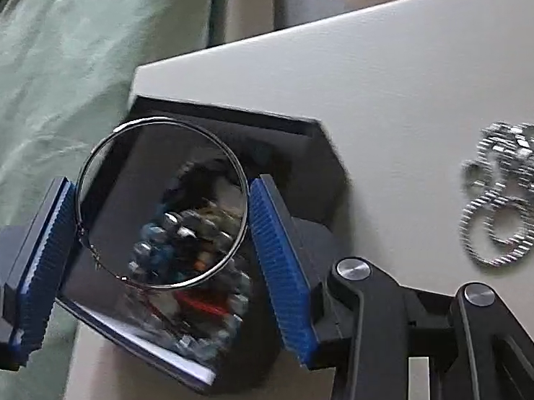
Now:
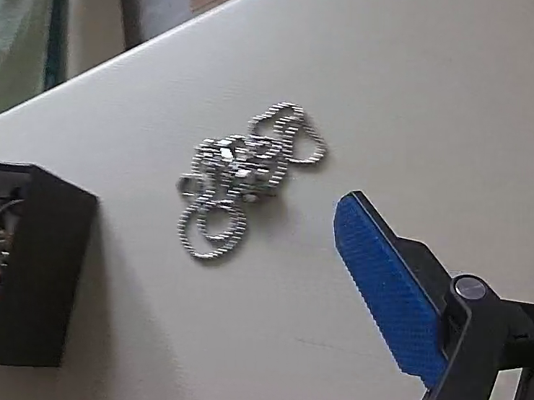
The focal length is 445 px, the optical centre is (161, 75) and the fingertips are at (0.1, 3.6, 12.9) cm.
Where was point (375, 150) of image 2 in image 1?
out of view
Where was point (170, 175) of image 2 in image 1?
[448, 158]
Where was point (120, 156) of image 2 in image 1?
[371, 125]
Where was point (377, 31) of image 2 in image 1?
out of view
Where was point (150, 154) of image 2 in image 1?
[410, 129]
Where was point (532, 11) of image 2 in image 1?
out of view
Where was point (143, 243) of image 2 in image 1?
[407, 236]
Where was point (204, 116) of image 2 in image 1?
[471, 94]
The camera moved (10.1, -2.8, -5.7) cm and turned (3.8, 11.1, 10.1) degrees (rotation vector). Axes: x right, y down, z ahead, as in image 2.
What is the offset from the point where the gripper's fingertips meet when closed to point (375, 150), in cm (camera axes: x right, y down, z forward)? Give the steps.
Same point in image 1: out of view, so can't triangulate
Estimated depth ≈ 19.6 cm
Right of the camera ≈ 10.4 cm
Down from the camera ≈ 3.7 cm
Offset = (right, down, depth) - fingertips = (10.4, 3.7, 19.6) - (0.1, 3.6, 12.9) = (10.3, 0.1, 6.7) cm
Would closing now pinch that exact spot? no
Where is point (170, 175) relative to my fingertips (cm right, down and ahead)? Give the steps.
Same point in image 1: (448, 158)
Lens distortion: too large to triangulate
Estimated depth ≈ 25.3 cm
Right of the camera = (x - centre x) × depth / focal length = (170 - 161) × 25.3 / 445 = 0.5 cm
Down from the camera = (y - centre y) × depth / focal length = (175 - 75) × 25.3 / 445 = 5.7 cm
Offset = (right, down, depth) - fingertips = (0.5, 5.7, 25.3) - (0.1, 3.6, 12.9) = (0.4, 2.1, 12.4) cm
Would closing now pinch that exact spot? no
